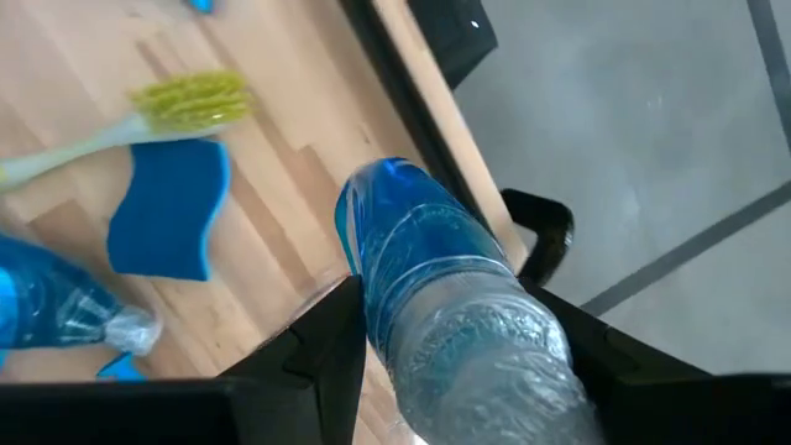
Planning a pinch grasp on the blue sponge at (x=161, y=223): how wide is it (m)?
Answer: Something like 0.064 metres.
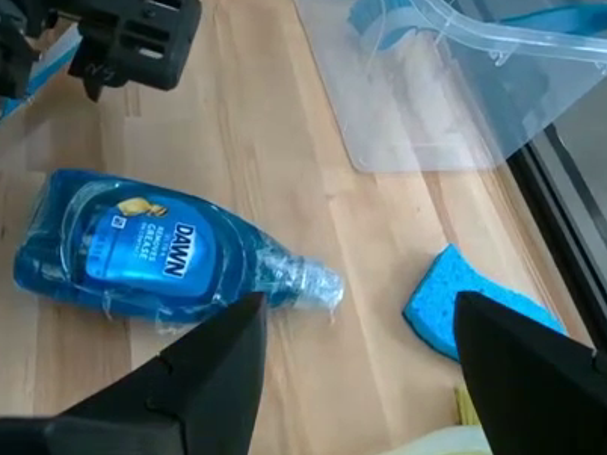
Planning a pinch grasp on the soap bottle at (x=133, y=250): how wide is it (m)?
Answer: Something like 0.069 metres.
